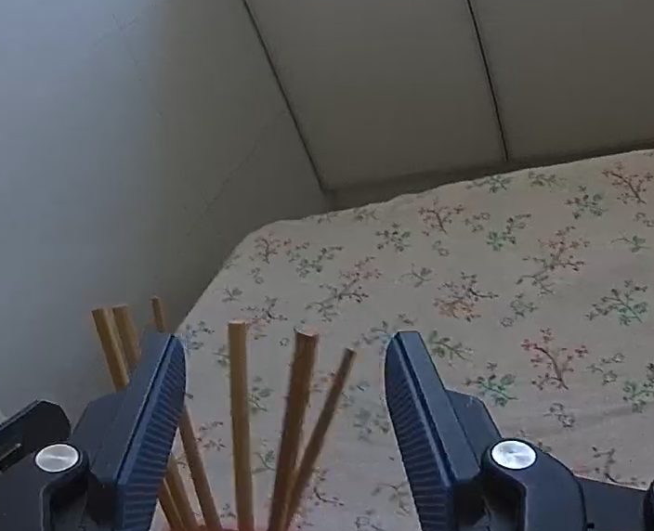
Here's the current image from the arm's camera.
Question: Taking 200 centimeters as the threshold, is the spot at pixel (215,216) beyond it from the camera?
Answer: Nope.

Question: Which sits further from the lens, the spot at pixel (72,458) or the spot at pixel (214,375)? Tell me briefly.
Answer: It's the spot at pixel (214,375).

Question: Which sits in front relative to the camera, the spot at pixel (258,49) or the spot at pixel (419,237)? Tell me briefly.
Answer: Closer: the spot at pixel (419,237)

